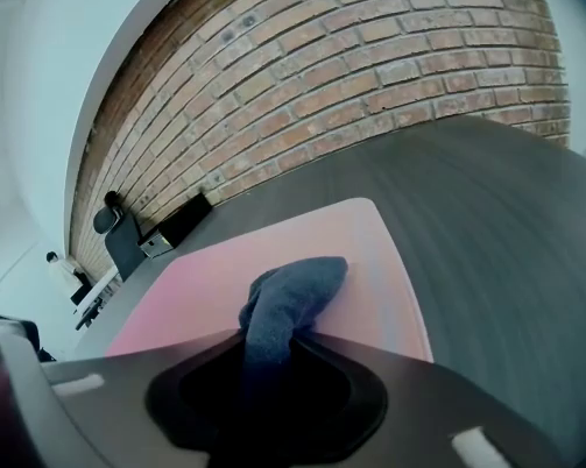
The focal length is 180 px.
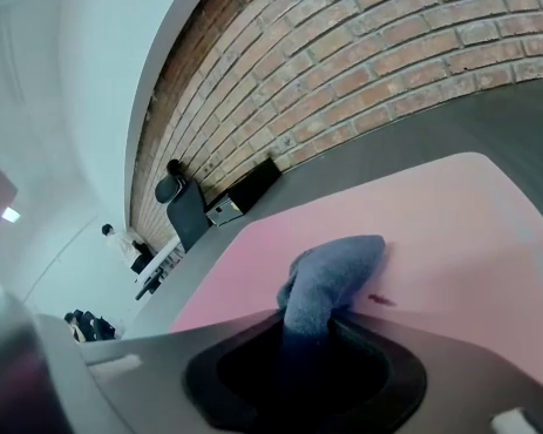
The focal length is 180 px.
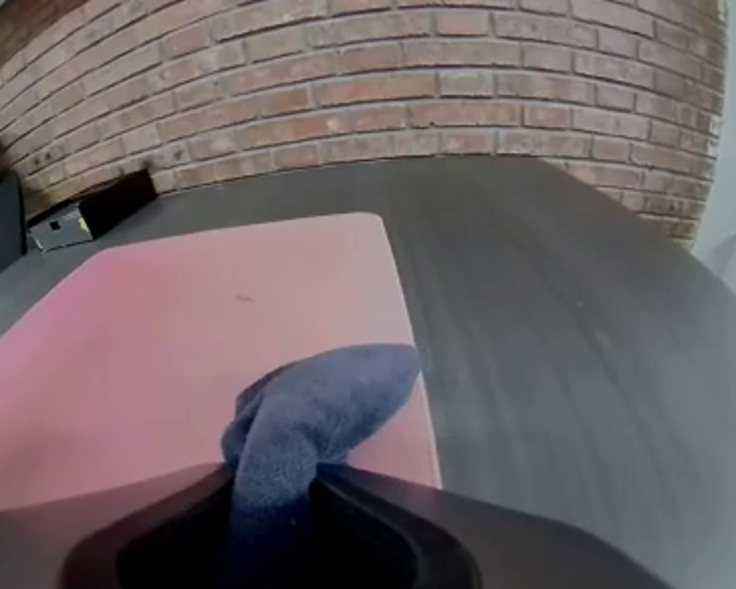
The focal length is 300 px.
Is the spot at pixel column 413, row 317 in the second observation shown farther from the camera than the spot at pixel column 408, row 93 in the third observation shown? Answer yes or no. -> No
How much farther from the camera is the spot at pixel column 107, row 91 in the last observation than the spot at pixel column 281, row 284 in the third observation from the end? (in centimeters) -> 37.3 cm
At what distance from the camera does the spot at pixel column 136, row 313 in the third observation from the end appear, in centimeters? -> 24.7 cm
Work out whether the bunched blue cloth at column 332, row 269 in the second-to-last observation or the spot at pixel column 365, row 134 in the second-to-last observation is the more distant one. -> The spot at pixel column 365, row 134 in the second-to-last observation
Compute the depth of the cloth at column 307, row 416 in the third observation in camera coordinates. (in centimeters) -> 9.5 cm
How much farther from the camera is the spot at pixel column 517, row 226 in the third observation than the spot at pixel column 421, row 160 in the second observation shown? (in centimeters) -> 16.1 cm
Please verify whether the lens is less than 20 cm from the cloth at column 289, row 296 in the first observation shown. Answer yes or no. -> Yes
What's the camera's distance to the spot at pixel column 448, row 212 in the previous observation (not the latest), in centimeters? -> 10.2 cm
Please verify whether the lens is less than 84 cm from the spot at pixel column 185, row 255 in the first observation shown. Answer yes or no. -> Yes
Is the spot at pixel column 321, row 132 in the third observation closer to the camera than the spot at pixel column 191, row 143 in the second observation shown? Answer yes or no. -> Yes
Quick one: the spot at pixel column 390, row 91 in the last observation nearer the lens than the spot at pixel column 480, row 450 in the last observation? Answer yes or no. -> No
